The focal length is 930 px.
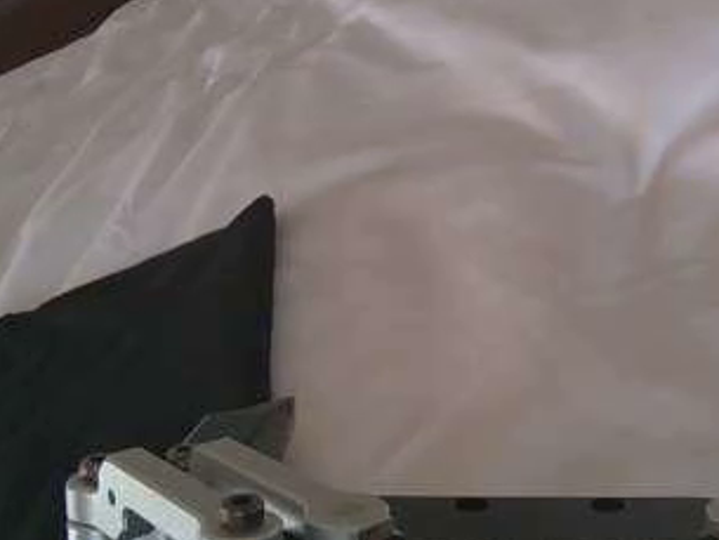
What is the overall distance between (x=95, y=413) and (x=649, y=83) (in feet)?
0.83

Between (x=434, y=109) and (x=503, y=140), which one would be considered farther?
(x=434, y=109)

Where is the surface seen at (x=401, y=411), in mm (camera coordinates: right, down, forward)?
(14, 43, 288)

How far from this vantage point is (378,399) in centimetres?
30.0

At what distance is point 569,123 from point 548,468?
0.558 ft

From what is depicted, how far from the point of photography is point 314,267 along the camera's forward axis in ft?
1.30

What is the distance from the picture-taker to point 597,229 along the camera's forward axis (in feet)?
1.01

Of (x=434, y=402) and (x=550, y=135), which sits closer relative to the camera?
(x=434, y=402)

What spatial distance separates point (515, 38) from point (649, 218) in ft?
0.64

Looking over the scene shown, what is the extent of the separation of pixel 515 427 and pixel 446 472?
0.88 inches

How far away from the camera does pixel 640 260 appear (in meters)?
0.28

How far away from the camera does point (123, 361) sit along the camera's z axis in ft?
1.34

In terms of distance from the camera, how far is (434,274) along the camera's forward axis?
33.9 cm

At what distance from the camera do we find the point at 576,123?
0.36m

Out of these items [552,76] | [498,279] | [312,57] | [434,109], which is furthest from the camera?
[312,57]

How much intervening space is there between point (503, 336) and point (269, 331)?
0.11m

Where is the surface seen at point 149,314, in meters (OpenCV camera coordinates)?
(-0.092, 0.019, 0.430)

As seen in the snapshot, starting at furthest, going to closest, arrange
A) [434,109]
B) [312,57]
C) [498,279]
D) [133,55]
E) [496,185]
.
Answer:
1. [133,55]
2. [312,57]
3. [434,109]
4. [496,185]
5. [498,279]

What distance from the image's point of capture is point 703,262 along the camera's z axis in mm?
266

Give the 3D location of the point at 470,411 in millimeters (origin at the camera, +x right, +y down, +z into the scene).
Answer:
(33, 41, 271)

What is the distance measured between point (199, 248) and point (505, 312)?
206 mm

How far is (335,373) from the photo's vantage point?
323 millimetres
